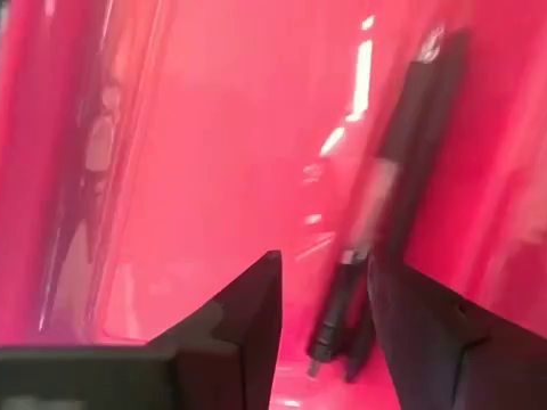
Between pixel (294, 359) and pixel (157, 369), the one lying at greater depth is pixel (294, 359).
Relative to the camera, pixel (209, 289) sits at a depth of 6.1 inches.
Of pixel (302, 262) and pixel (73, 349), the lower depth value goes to pixel (73, 349).
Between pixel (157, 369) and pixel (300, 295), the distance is 4.6 inches.
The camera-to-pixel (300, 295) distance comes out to 5.8 inches.
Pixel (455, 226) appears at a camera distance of 5.1 inches.
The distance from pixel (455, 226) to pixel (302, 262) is 2.3 inches.
